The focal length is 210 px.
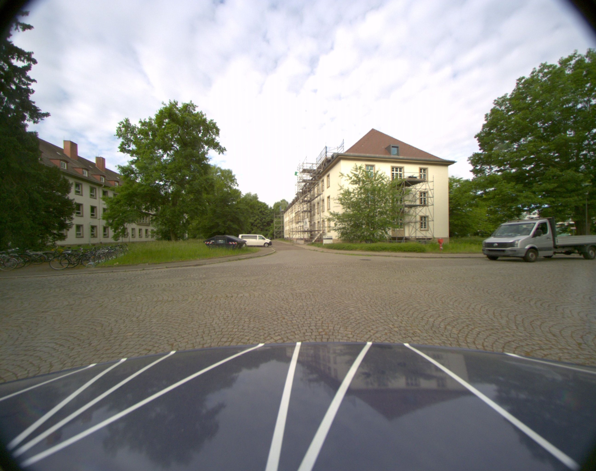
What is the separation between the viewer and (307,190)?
4041 centimetres

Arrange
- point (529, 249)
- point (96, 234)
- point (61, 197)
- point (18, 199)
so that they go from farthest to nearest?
point (96, 234) → point (61, 197) → point (18, 199) → point (529, 249)

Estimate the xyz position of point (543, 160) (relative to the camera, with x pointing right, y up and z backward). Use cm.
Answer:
(2298, 721, -1964)

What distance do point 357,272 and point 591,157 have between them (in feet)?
88.1

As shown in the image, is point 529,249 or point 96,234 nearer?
point 529,249

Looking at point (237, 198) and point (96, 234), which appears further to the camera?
point (237, 198)

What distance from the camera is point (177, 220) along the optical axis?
30.4 m

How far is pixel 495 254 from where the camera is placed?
1192cm

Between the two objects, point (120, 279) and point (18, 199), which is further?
point (18, 199)

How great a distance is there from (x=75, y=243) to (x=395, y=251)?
4671cm

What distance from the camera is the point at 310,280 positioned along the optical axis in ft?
26.0

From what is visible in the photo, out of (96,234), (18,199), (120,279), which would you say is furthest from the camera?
(96,234)

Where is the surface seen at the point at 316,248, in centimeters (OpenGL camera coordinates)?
(223, -135, -2711)

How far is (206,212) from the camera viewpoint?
3418cm

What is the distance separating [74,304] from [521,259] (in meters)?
18.5

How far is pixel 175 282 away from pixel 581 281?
1462 cm

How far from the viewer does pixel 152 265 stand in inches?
506

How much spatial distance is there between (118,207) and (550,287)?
37715 mm

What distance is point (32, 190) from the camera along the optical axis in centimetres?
1625

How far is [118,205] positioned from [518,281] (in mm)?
39546

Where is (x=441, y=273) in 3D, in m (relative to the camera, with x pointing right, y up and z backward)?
(6.14, -1.54, -9.00)

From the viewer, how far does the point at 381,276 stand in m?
8.55

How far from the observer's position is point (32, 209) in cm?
1630
